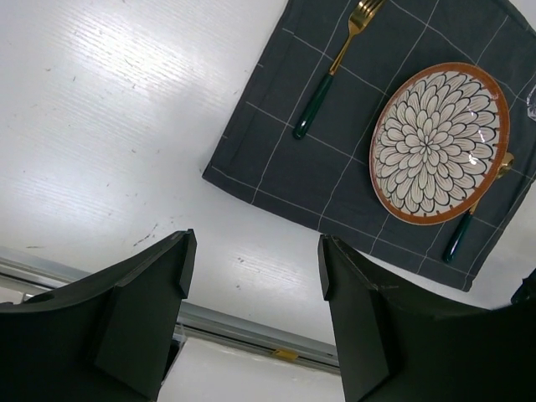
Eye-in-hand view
(1) Let me know the depth of the plate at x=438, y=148.
Options: 165.8 centimetres | 44.8 centimetres | 107.2 centimetres | 69.3 centimetres
Solution: 44.8 centimetres
(2) how far sideways is the plate from the tool tip
Options: 23.7 centimetres to the right | 23.7 centimetres to the left
Solution: 23.7 centimetres to the right
